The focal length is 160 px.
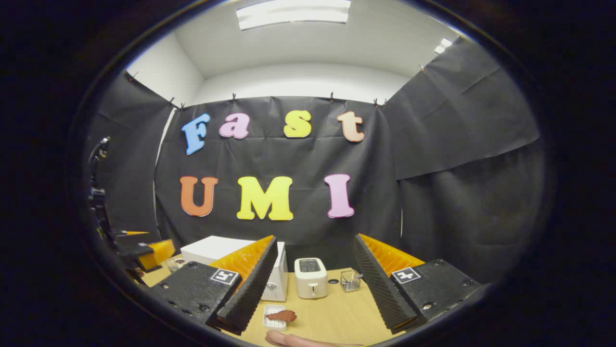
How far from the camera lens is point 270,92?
1213mm

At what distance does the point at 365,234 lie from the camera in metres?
0.877

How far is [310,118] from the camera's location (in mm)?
1088

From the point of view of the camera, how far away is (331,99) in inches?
45.57

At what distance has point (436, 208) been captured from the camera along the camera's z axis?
1.991ft

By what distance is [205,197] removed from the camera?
0.856 meters

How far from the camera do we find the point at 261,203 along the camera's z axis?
3.008 feet

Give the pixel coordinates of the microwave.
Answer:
(225, 250)

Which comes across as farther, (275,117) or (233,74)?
(233,74)

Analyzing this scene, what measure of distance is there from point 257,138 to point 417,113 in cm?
112.0

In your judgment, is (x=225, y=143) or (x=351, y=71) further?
(x=351, y=71)

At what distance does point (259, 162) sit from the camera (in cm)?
98.8

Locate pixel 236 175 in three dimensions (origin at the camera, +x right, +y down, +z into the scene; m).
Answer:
(-0.490, -0.016, 0.954)

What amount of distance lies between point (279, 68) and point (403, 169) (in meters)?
1.801

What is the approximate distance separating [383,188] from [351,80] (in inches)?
53.00

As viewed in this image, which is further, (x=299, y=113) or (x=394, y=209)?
(x=299, y=113)

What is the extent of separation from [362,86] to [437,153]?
118.2 cm

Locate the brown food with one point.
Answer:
[281, 316]

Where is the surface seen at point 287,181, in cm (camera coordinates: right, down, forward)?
(-13.8, 3.3, 96.1)
